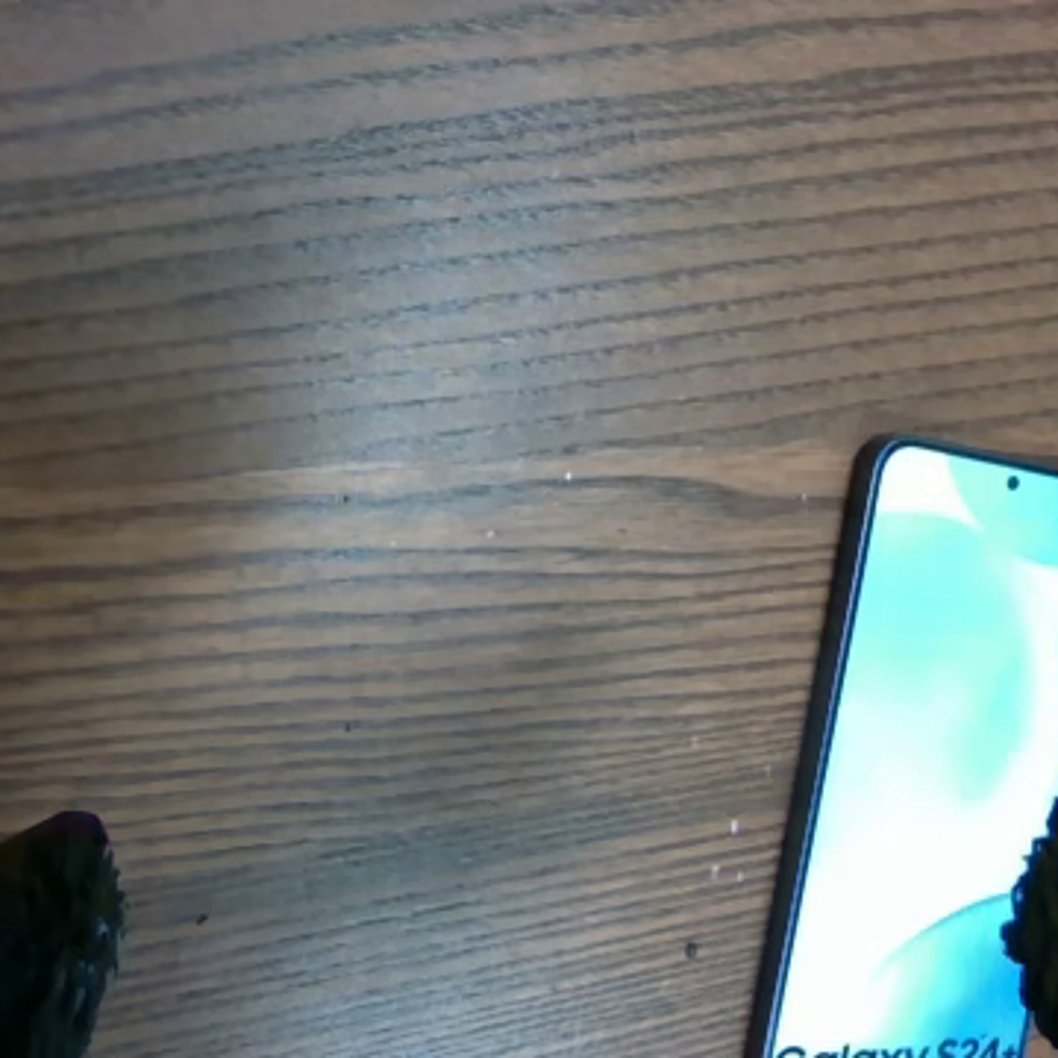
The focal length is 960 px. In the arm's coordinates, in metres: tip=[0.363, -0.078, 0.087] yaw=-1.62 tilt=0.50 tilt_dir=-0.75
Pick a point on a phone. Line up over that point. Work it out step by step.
Phone: pixel (980, 533)
Spot straight below the gripper: (417, 667)
Error right in the picture ≈ 0.126 m
Error up in the picture ≈ 0.025 m
Picture right, in the arm's axes = (cos(yaw), sin(yaw)) = (cos(-1.62), sin(-1.62)) = (-0.049, -0.999)
Picture up, in the arm's axes = (-sin(yaw), cos(yaw)) = (0.999, -0.049)
Move = error right * picture right + error up * picture up = 0.126 * (-0.049, -0.999) + 0.025 * (0.999, -0.049) = (0.019, -0.127) m
Target = tip + move = (0.363, -0.078) + (0.019, -0.127) = (0.382, -0.205) m
Length of the move = sqrt(0.019^2 + (-0.127)^2) = 0.128 m
Lined up before the move (within 0.02 m)? 0.128 >= 0.02, so no
